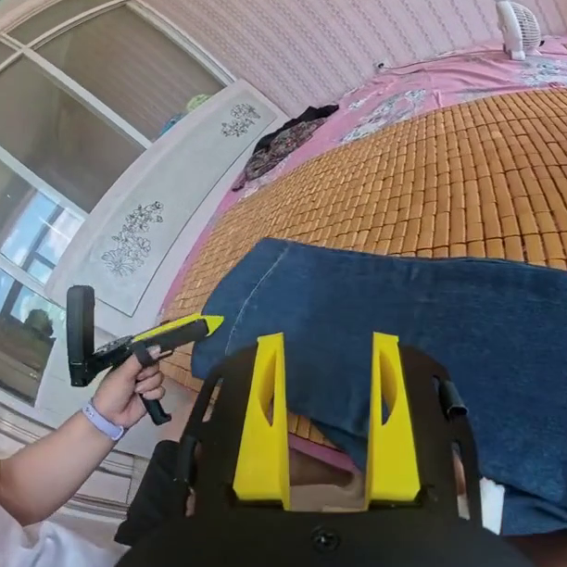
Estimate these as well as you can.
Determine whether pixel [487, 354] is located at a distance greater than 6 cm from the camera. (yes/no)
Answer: yes
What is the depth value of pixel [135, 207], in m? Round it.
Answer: about 1.09 m
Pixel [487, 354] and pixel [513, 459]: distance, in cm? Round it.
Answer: about 8 cm
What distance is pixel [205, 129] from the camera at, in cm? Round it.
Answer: about 133 cm
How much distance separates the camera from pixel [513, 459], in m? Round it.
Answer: about 0.10 m
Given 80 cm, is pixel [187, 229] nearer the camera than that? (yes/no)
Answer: no
